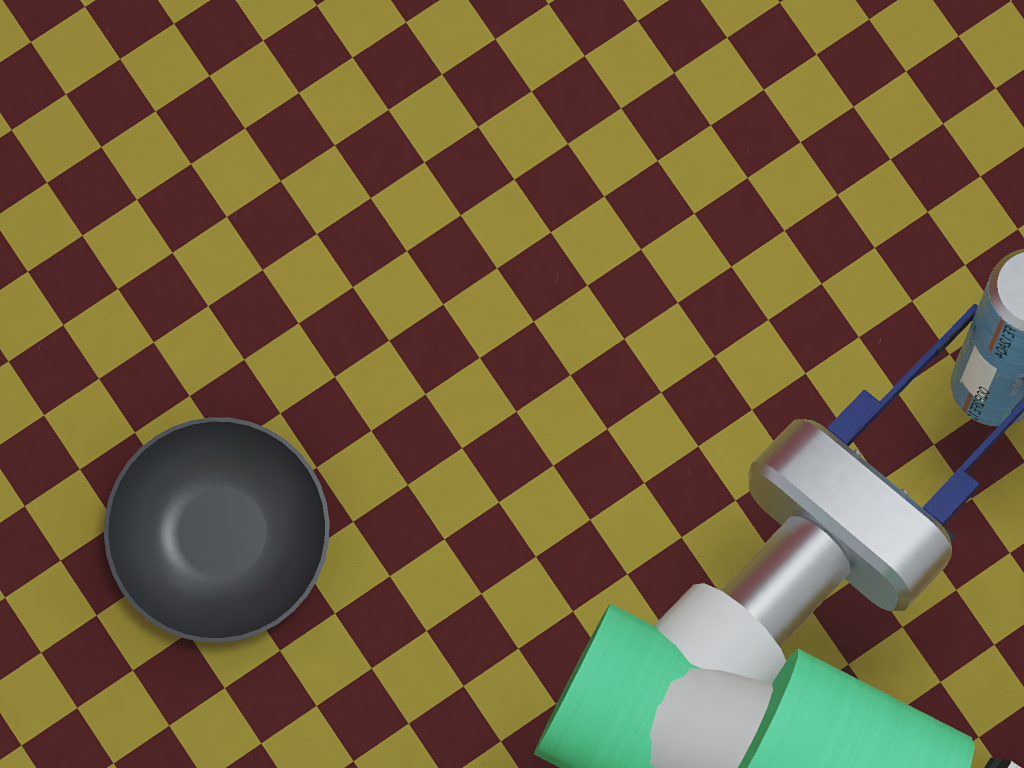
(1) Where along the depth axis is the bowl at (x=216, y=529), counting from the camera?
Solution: The camera is 1.80 m from the bowl at (x=216, y=529).
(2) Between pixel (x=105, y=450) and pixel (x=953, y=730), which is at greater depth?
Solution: Probably pixel (x=105, y=450).
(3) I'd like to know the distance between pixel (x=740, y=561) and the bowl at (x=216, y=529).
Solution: 0.37 m or so.
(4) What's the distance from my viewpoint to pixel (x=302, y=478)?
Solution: Estimated at 1.79 m.
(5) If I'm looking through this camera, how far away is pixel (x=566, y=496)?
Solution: Somewhere near 1.81 m.
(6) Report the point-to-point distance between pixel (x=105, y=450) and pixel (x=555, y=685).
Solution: Around 0.36 m.
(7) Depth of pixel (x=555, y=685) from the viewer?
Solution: Close to 1.80 m.
